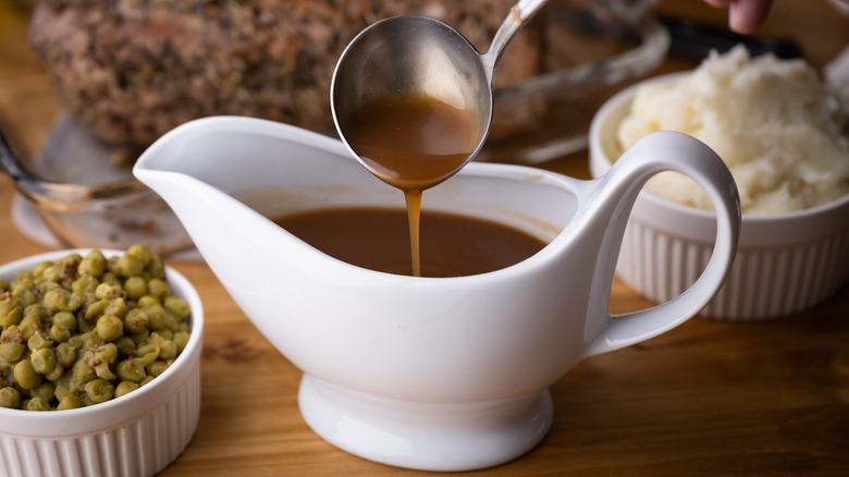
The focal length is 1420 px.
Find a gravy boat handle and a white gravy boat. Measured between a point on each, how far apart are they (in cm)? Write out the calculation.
Gravy boat handle: pixel (619, 211), depth: about 47.6 cm
White gravy boat: pixel (425, 326), depth: about 46.8 cm
Offset in the image plane: about 7.6 cm
Depth offset = 47.6 - 46.8 = 0.8 cm
Total distance = sqrt(offset in the image plane^2 + depth offset^2) = sqrt(7.6^2 + 0.8^2) = 7.6 cm
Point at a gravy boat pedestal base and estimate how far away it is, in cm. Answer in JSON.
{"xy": [425, 427], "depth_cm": 51.1}
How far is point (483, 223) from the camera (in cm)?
54.1
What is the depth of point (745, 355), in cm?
58.2
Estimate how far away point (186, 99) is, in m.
0.684
